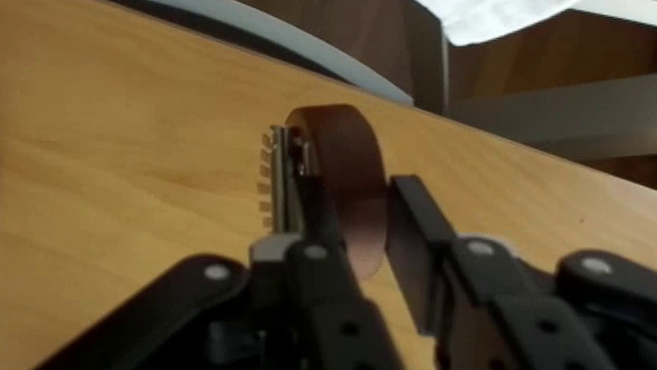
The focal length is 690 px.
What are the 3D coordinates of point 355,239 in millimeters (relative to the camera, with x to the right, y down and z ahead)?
(6, 13, 169)

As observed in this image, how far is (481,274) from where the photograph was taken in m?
0.125

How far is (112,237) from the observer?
27.5 centimetres

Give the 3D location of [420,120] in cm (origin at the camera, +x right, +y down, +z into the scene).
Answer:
(4.1, -3.0, 32.2)

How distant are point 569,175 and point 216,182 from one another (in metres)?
0.182

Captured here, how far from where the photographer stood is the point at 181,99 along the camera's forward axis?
0.275 m

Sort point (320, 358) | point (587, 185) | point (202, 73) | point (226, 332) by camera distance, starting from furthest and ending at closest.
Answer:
1. point (587, 185)
2. point (202, 73)
3. point (226, 332)
4. point (320, 358)

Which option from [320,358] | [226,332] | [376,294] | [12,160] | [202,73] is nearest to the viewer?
[320,358]

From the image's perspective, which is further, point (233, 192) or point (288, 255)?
point (233, 192)

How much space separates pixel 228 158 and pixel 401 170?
0.082 meters

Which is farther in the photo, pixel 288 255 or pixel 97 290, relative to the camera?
pixel 97 290

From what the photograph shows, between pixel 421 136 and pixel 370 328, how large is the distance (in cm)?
23.0

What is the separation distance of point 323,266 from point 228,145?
0.559 ft

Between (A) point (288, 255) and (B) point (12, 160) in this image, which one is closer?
(A) point (288, 255)

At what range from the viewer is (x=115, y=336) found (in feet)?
0.333

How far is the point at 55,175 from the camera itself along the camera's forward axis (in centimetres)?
26.0

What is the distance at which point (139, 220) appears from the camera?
278 millimetres

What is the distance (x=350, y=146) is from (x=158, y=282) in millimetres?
74

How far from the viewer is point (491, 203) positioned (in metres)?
0.347

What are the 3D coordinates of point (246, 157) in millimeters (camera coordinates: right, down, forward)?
(-35, -12, 291)

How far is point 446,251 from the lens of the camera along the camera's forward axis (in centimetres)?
13.7

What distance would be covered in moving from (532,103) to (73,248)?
32.4 centimetres

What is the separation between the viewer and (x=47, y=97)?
25.3 cm
